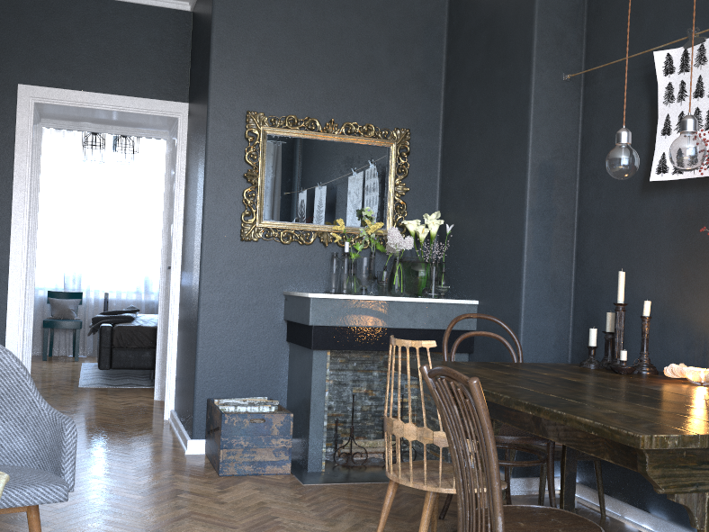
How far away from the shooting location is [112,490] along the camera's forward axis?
12.3 feet

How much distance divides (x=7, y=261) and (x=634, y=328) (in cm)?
404

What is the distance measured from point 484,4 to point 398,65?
666 mm

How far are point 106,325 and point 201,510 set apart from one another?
4127mm

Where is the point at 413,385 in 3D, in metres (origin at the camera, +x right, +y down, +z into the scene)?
(0.37, 0.76, 5.03)

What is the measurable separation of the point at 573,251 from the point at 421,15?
192 cm

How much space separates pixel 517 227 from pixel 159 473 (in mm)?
2257

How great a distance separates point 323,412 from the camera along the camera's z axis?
170 inches

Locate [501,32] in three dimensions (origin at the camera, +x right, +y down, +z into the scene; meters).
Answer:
(0.82, -1.29, 4.46)

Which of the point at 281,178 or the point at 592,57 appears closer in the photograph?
the point at 592,57

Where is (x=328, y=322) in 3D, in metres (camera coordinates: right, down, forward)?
(-0.14, 0.30, 4.28)

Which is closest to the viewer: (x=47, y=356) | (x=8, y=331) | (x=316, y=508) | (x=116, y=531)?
(x=116, y=531)

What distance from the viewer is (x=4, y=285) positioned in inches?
212

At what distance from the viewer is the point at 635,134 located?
377 cm

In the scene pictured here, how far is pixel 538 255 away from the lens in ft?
13.5

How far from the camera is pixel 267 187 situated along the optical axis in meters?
4.77

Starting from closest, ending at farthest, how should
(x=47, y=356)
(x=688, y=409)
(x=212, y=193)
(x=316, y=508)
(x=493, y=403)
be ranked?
(x=688, y=409)
(x=493, y=403)
(x=316, y=508)
(x=212, y=193)
(x=47, y=356)

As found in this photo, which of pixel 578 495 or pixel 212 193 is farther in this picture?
pixel 212 193

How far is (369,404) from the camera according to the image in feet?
16.2

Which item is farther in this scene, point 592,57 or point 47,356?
point 47,356

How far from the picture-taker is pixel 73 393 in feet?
22.0

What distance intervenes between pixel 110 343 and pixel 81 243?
9.73 ft

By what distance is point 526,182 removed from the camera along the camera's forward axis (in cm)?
410
